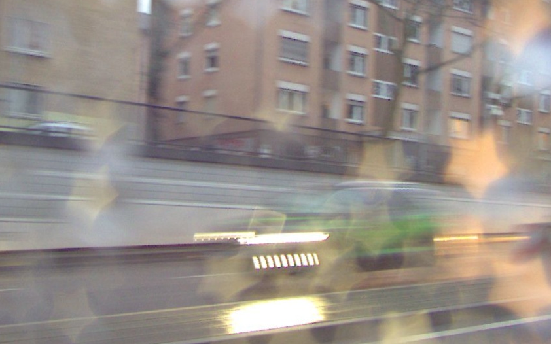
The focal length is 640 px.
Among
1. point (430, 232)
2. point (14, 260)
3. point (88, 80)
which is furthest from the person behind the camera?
point (88, 80)

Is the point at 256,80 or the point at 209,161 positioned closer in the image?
the point at 209,161

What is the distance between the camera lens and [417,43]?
44.2 meters

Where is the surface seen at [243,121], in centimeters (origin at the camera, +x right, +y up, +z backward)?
(-191, 269, -3655)

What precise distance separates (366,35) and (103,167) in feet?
96.4

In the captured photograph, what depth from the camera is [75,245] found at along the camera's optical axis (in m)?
14.0

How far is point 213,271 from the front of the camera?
54.0 feet

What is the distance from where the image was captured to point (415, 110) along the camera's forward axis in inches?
1737

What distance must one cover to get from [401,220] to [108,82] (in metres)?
21.6

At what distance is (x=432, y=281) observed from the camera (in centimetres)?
871

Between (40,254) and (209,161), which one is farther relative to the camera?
(209,161)

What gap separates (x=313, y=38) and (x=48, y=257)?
1088 inches

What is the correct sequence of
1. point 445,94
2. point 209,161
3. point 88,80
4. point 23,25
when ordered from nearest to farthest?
point 209,161 < point 23,25 < point 88,80 < point 445,94

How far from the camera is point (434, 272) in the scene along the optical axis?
10.6 m

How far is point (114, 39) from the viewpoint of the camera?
1170 inches

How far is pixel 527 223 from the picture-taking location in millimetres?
10132

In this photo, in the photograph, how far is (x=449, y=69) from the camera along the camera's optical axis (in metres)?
47.0

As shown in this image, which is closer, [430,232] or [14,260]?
[430,232]

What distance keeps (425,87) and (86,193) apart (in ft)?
111

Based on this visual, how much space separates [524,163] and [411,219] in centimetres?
177

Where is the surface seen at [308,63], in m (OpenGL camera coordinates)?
(1.71, 5.94, -37.97)

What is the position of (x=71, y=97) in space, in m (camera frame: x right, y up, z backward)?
(-9.27, 3.28, -28.28)

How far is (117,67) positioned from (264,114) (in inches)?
361
